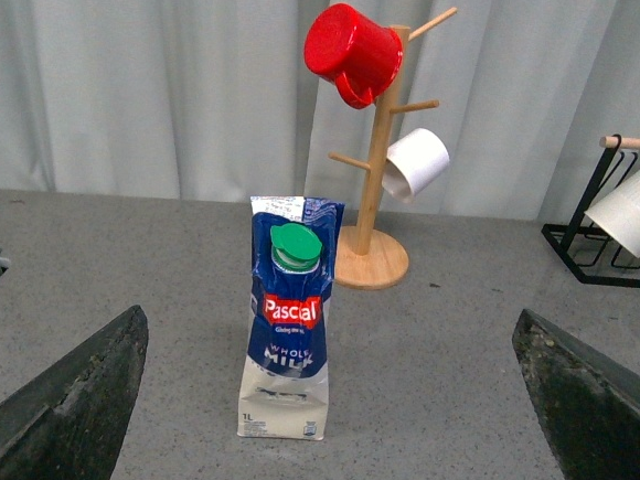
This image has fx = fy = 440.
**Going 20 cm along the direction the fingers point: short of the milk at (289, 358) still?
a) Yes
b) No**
b)

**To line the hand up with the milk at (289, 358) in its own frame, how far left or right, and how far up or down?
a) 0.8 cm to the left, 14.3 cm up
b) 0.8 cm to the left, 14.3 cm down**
b)

